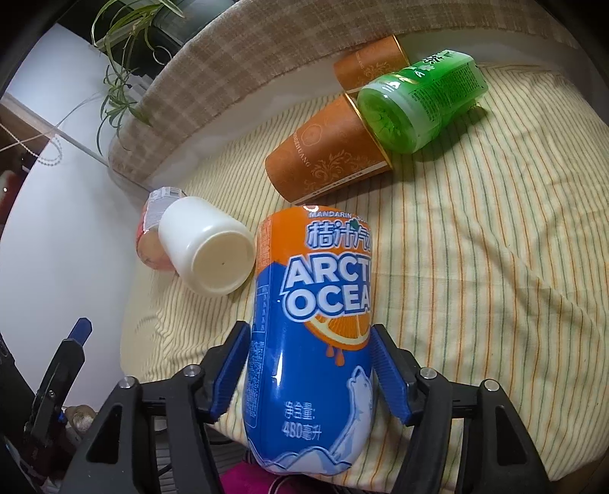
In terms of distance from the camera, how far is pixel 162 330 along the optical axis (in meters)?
0.267

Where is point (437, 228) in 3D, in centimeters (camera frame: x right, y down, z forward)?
(8.6, -2.3, 13.6)

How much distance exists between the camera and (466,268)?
0.118m

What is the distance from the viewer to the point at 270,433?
0.075 m

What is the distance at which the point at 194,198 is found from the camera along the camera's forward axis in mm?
216

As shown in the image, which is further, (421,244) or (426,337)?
(421,244)

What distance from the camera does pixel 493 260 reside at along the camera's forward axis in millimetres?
108

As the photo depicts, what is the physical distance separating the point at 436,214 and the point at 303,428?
146 mm

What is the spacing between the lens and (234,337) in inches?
3.90

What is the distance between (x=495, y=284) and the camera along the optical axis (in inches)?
4.10

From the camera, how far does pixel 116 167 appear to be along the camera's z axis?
0.411 m

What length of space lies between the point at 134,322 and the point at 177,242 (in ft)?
0.968

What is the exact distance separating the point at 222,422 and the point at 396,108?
0.281m

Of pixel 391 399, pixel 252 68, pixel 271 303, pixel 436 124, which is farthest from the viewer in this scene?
pixel 252 68

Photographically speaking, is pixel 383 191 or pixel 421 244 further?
pixel 383 191

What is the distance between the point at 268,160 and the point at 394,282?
13.0 centimetres

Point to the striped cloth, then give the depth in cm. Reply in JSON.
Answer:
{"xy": [475, 266], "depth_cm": 11.5}

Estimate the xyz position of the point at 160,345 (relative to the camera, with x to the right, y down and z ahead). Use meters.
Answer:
(-0.195, 0.110, 0.257)
